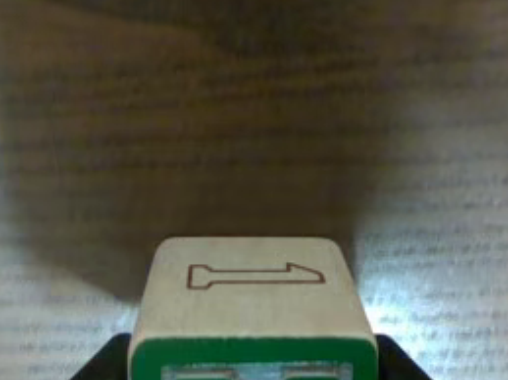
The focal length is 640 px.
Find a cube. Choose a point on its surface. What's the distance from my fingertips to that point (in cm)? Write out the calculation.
Where the fingertips would meet: pixel (238, 372), depth ≈ 9.5 cm
Cube: pixel (254, 353), depth ≈ 7.4 cm
Forward = object depth - fingertip depth = 7.4 - 9.5 = -2.1 cm
Right of the fingertips ≈ 0.2 cm
Down from the fingertips ≈ -1.0 cm
Straight-line distance = sqrt(forward^2 + right^2 + down^2) = sqrt((-2.1)^2 + 0.2^2 + (-1.0)^2) = 2.3 cm
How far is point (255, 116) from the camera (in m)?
0.097
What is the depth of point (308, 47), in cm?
9.4
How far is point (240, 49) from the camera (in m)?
0.094
